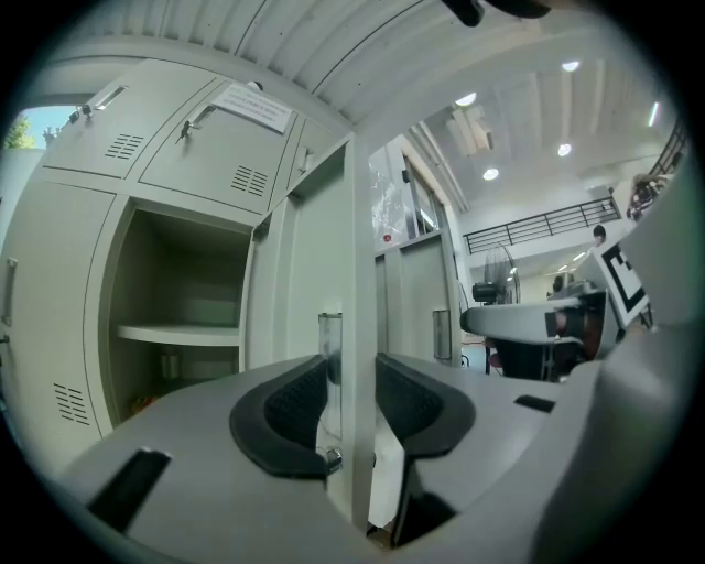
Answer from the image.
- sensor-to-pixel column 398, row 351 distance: 33.1 centimetres.
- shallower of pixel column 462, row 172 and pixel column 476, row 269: Pixel column 462, row 172.
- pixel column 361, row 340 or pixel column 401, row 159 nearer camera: Pixel column 361, row 340.
